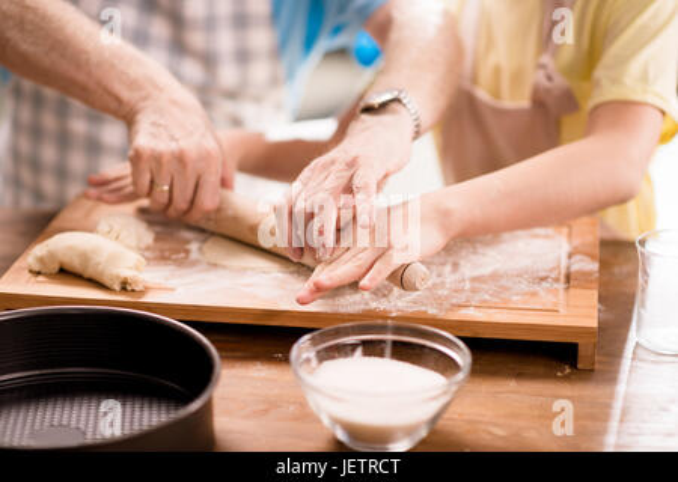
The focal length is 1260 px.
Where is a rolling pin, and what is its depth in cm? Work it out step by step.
Pixel: (253, 220)
Edge pixels: (211, 214), (425, 283)
Apparent size = sqrt((425 - 211)^2 + (283 - 214)^2) = 225 px
Real size ≈ 23.2 cm
Depth = focal length * real size / apparent size = 1260 * 23.2 / 225 = 129.9 cm
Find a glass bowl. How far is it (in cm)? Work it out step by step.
Pixel: (380, 380)
Edge pixels: (299, 380), (464, 381)
Apparent size = sqrt((464 - 299)^2 + (381 - 380)^2) = 165 px
Real size ≈ 13.2 cm
Depth = focal length * real size / apparent size = 1260 * 13.2 / 165 = 100.8 cm
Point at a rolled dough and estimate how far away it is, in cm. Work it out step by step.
Pixel: (89, 259)
Edge pixels: (33, 249), (140, 270)
Apparent size = sqrt((140 - 33)^2 + (270 - 249)^2) = 109 px
Real size ≈ 10.4 cm
Depth = focal length * real size / apparent size = 1260 * 10.4 / 109 = 120.2 cm
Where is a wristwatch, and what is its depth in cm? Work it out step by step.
Pixel: (393, 98)
Edge pixels: (368, 97), (421, 116)
Apparent size = sqrt((421 - 368)^2 + (116 - 97)^2) = 56 px
Real size ≈ 6.0 cm
Depth = focal length * real size / apparent size = 1260 * 6.0 / 56 = 135.0 cm
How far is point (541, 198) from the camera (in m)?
1.247
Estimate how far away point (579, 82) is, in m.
1.443
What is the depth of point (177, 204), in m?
1.309
